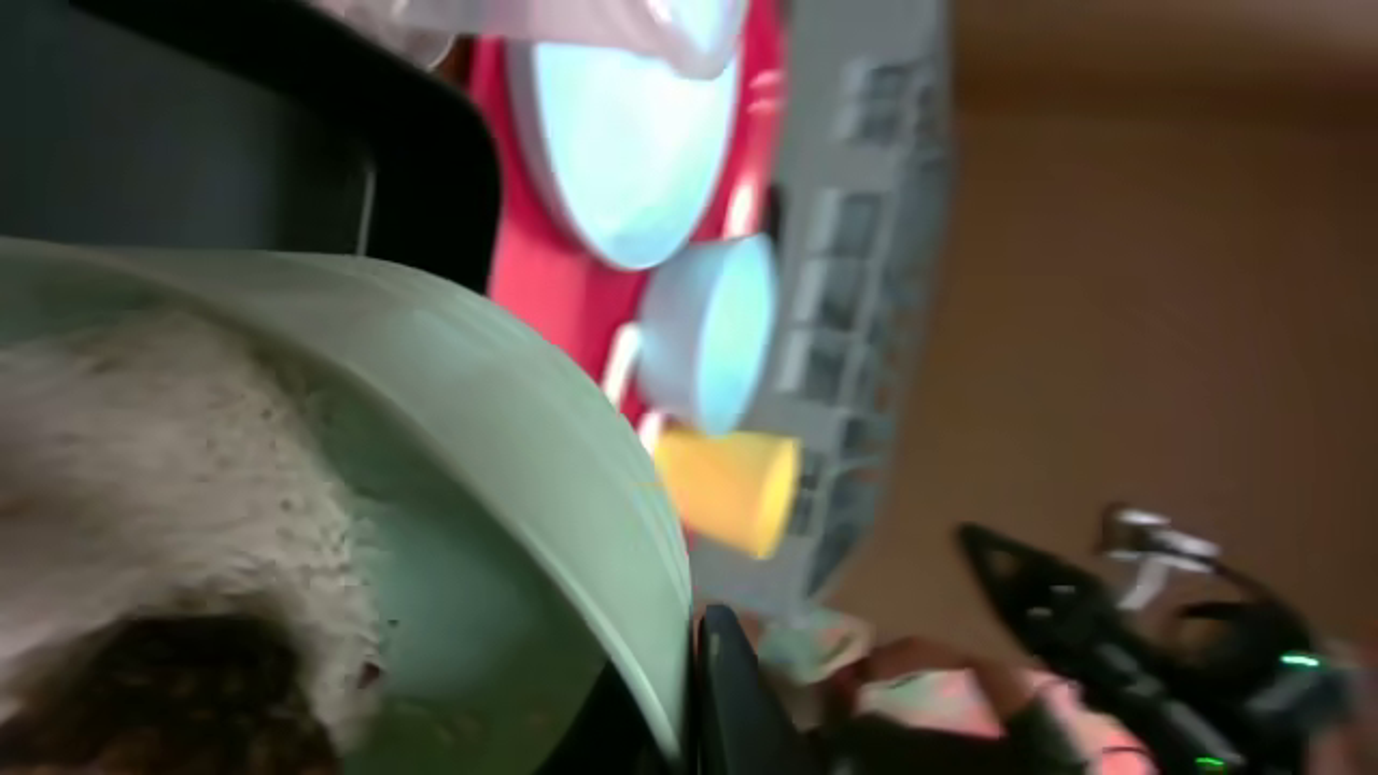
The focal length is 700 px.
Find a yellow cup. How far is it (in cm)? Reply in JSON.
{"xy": [728, 474], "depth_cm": 39.6}
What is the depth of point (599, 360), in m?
0.352
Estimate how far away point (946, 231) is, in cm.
89.2
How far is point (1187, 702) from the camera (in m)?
0.440
